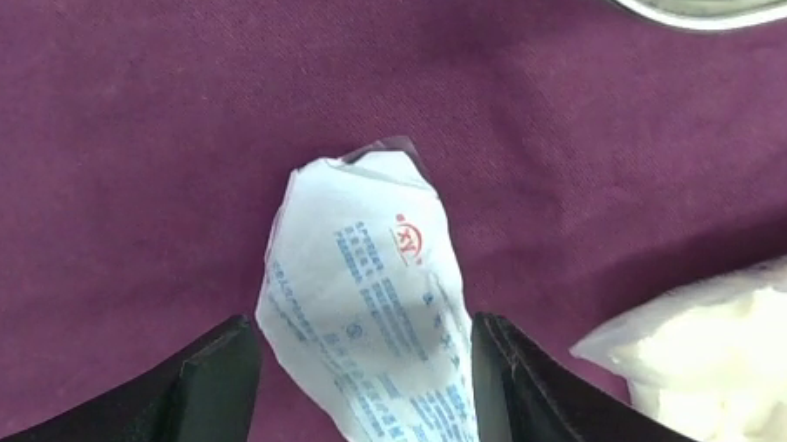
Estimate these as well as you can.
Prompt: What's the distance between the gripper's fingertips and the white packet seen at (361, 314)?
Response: 1.0 cm

